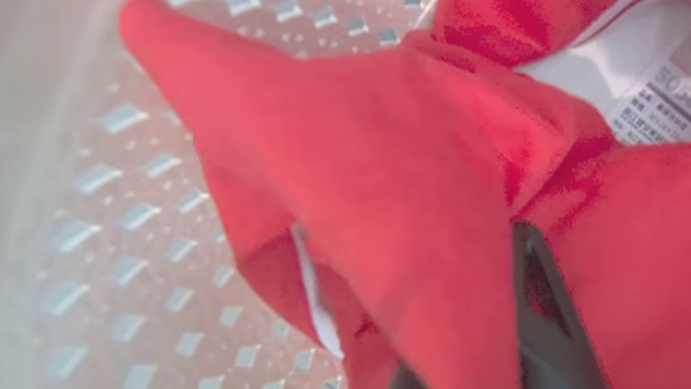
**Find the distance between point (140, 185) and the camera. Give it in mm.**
146mm.

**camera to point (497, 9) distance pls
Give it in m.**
0.141m from the camera.

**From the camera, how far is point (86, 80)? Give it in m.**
I'd estimate 0.118m.

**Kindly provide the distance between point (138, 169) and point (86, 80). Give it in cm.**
2.9cm

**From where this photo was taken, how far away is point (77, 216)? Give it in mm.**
It's 136mm away.

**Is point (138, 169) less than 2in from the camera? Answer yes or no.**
No

